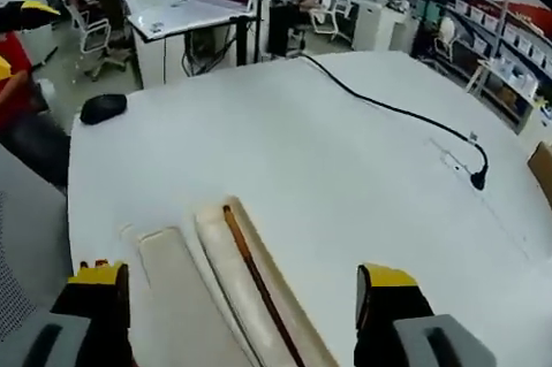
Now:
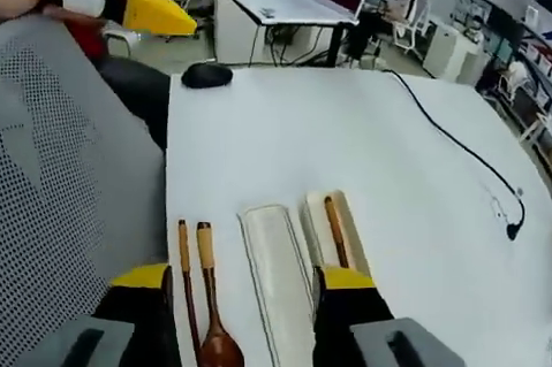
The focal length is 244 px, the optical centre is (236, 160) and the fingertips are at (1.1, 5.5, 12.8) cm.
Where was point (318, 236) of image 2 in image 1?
[219, 252]
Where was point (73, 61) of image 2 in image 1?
out of view
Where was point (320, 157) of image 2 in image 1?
[219, 163]
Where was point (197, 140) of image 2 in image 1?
[93, 176]
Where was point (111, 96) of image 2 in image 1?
[2, 151]
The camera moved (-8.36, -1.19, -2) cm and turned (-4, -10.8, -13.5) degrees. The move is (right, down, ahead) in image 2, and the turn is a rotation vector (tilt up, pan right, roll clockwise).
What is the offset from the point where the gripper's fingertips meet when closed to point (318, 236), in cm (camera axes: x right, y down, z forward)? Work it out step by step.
Match in image 1: (219, 252)
Lens distortion: too large to triangulate
Estimated depth ~ 25.5 cm
Right of the camera ~ 9.2 cm
Down from the camera ~ 8.6 cm
Offset = (right, down, depth) - fingertips = (9.2, 8.6, 25.5) - (1.1, 5.5, 12.8) = (8.1, 3.1, 12.7) cm
Between the fingers? no
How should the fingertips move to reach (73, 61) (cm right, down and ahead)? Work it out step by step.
Match in image 1: out of view, so can't triangulate
Estimated depth ~ 18.5 cm
Right of the camera ~ -16.0 cm
Down from the camera ~ -9.7 cm
Offset = (right, down, depth) - fingertips = (-16.0, -9.7, 18.5) - (1.1, 5.5, 12.8) = (-17.1, -15.2, 5.7) cm
Between the fingers? no
